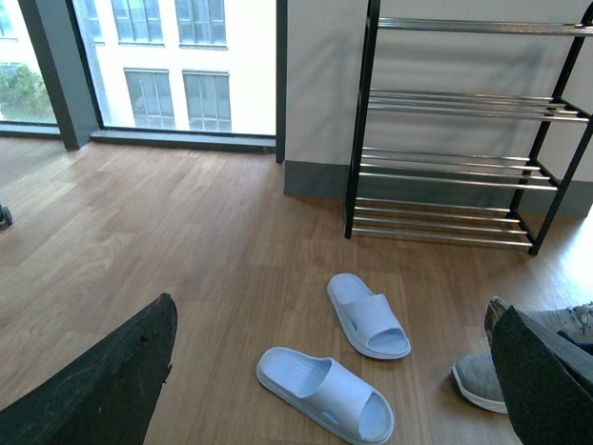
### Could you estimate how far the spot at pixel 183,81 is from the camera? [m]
The spot at pixel 183,81 sits about 1.731 m away.

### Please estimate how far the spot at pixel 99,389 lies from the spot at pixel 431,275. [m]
Around 0.880 m, point to point.

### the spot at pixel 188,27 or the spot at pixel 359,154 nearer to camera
Going with the spot at pixel 359,154.

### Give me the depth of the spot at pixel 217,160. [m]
That's 1.425 m.

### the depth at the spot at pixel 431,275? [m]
Its depth is about 0.871 m.

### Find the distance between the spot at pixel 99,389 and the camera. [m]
The camera is 0.067 m from the spot at pixel 99,389.

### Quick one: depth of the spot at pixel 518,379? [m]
Close to 0.085 m.

